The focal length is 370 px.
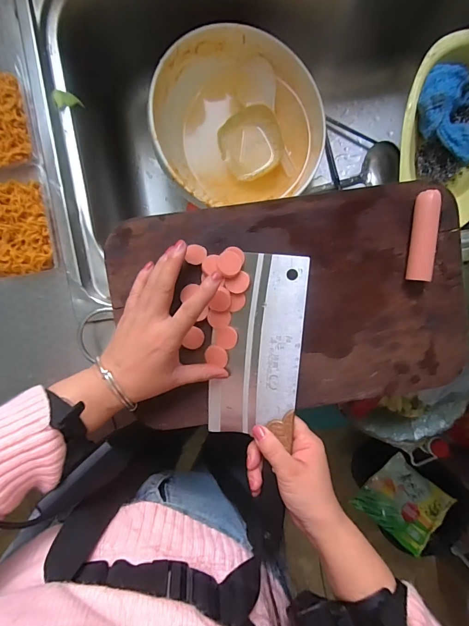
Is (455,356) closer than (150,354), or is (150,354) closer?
(150,354)

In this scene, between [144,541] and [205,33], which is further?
[205,33]

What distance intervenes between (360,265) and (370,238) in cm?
2.9

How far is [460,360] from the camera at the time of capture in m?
0.39

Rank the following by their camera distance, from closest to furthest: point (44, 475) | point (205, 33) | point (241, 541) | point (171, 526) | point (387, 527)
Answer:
1. point (44, 475)
2. point (171, 526)
3. point (241, 541)
4. point (205, 33)
5. point (387, 527)

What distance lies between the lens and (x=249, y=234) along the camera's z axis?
1.213 ft

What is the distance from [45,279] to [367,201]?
34.9cm

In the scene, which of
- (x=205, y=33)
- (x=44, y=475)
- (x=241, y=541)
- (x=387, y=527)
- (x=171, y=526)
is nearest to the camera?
(x=44, y=475)

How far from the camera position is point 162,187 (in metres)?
0.59

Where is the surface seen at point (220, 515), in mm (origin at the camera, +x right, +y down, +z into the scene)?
(-15, 213, 389)

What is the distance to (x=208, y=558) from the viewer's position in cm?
30.2

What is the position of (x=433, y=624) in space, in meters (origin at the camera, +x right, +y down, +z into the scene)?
(0.158, 0.247, 0.294)

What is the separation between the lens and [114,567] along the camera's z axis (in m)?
0.28

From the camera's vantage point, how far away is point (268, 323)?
0.36 m

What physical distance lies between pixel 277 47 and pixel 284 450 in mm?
530

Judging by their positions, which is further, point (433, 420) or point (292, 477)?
point (433, 420)

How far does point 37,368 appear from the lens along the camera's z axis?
1.333 feet

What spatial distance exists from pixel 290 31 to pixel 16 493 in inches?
25.23

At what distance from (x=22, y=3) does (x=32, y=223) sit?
235mm

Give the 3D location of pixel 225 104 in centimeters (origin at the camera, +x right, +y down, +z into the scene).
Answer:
(-1.8, -44.2, 78.3)

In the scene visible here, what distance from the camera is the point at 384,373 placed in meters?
0.39

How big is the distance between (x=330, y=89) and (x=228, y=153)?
0.20m

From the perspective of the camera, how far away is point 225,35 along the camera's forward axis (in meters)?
0.51
